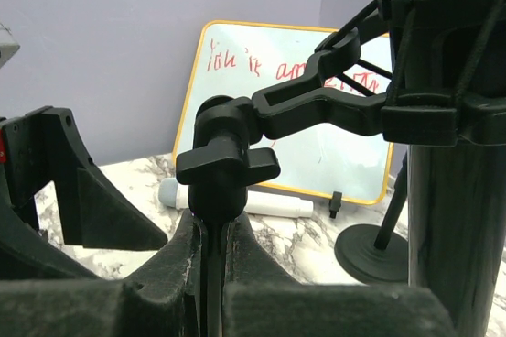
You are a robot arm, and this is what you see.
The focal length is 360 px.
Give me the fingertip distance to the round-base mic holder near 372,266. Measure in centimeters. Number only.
37.0
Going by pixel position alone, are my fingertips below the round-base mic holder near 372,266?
no
